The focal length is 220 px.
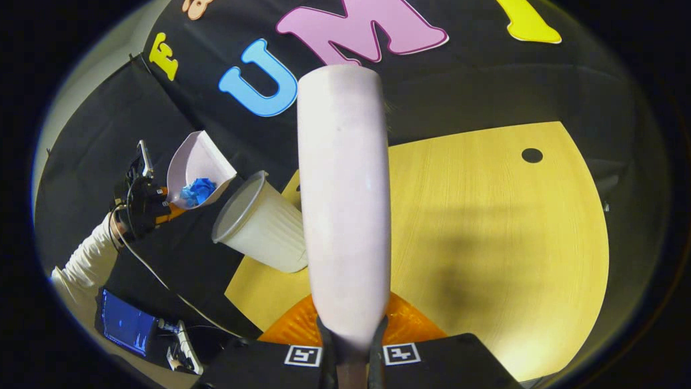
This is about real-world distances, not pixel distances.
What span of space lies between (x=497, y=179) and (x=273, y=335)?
1.587 ft

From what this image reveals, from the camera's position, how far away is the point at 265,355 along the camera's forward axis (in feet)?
0.18

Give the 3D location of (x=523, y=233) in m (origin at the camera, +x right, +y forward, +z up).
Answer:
(0.303, 0.275, -0.062)

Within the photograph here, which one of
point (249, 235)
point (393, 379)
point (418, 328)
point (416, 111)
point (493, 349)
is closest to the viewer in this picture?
point (393, 379)

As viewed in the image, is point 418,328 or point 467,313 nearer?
point 418,328

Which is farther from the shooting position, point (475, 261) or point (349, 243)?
point (475, 261)

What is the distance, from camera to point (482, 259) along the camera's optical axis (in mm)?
297

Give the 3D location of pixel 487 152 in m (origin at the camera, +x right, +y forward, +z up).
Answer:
(0.347, 0.450, 0.127)

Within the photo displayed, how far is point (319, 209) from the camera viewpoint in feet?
0.28

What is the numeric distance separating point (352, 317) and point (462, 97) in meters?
0.63

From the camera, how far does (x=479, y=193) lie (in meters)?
0.39

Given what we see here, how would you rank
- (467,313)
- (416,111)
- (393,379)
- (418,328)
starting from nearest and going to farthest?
1. (393,379)
2. (418,328)
3. (467,313)
4. (416,111)

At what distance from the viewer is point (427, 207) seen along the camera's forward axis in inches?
17.95

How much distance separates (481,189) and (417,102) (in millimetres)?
341

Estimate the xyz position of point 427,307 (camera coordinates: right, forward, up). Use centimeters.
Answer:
(13.7, 29.6, -20.5)

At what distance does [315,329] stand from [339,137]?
0.09 metres

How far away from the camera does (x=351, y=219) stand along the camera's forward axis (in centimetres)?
8.2

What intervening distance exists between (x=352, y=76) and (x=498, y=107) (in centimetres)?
60.4

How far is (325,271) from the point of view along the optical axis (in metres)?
0.09

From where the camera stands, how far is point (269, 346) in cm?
6.0

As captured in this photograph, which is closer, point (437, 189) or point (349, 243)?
point (349, 243)

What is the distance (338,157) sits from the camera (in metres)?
0.08

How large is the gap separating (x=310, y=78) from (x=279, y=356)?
12.8 cm
